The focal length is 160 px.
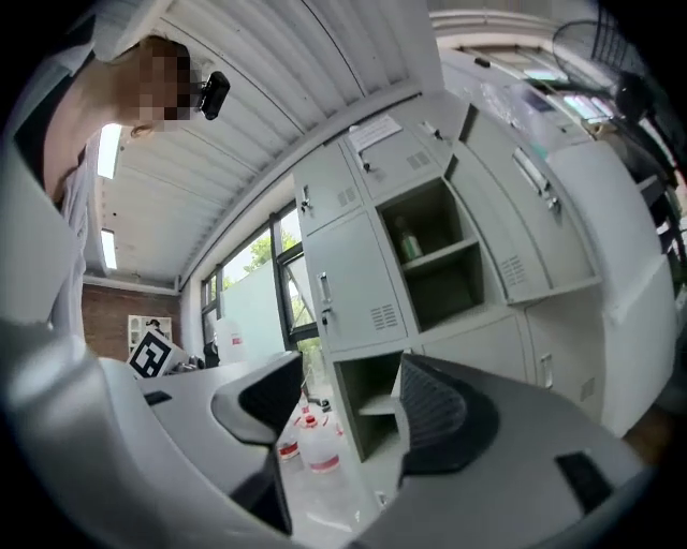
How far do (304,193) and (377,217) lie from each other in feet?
1.30

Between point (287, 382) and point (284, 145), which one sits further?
point (284, 145)

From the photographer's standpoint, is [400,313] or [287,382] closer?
[287,382]

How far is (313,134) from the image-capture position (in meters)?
1.30

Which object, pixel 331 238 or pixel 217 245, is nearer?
pixel 331 238

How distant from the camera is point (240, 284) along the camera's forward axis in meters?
2.18

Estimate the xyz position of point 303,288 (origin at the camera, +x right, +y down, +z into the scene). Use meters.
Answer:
(-0.447, 0.142, 1.632)

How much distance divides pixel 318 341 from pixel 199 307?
315.0 centimetres

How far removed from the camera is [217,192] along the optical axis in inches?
64.11

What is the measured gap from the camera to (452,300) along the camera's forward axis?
0.69 meters

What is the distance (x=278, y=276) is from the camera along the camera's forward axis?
1665 millimetres

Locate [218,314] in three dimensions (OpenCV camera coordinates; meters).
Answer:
(-2.200, 0.679, 2.319)

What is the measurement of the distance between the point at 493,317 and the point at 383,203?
0.47 m

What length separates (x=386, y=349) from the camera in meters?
0.43

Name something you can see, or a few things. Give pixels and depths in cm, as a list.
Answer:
- closed door (349,284): 52.0 cm

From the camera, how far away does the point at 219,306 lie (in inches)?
93.59

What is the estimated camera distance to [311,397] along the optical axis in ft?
4.38

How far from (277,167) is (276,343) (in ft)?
6.34
